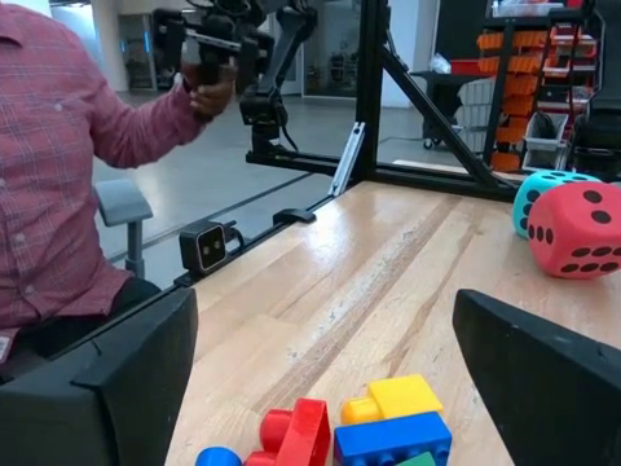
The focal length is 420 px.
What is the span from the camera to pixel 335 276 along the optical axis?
46.4cm

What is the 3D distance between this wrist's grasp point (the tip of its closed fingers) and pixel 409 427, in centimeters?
16.1

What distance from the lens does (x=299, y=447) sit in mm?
204

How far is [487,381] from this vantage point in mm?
93

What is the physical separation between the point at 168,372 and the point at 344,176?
0.680 metres

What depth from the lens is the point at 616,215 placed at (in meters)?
0.420

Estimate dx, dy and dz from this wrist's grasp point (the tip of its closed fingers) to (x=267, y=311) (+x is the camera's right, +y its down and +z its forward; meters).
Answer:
(-0.047, 0.056, 0.290)

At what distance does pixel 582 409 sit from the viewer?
68 millimetres

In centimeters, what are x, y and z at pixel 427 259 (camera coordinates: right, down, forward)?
(13.8, 3.1, 50.6)

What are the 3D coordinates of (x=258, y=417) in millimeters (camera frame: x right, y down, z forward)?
(-36, 126, 283)

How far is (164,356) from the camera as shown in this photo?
83 millimetres

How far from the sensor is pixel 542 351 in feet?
0.250

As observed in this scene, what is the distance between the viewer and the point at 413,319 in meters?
0.392

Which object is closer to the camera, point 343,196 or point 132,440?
point 132,440

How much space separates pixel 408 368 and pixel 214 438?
155 mm

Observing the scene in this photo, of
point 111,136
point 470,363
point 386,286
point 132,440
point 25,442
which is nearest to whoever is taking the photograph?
point 25,442

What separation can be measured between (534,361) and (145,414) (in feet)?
0.236

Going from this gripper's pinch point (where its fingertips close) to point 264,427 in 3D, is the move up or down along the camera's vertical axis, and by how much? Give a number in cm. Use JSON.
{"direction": "down", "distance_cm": 9.6}

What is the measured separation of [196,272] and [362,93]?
45.1cm

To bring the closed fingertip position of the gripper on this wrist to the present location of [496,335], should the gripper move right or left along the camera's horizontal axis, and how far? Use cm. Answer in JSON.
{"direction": "right", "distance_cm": 3.4}

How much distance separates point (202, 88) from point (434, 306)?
1.246ft

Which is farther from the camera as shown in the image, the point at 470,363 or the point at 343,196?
the point at 343,196

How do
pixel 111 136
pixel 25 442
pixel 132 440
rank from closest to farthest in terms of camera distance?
pixel 25 442 < pixel 132 440 < pixel 111 136

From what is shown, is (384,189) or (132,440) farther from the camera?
(384,189)

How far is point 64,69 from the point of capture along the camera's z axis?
19.87 inches

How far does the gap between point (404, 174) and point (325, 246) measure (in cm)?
33.3

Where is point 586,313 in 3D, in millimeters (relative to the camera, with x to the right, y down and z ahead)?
(261, 77, 408)
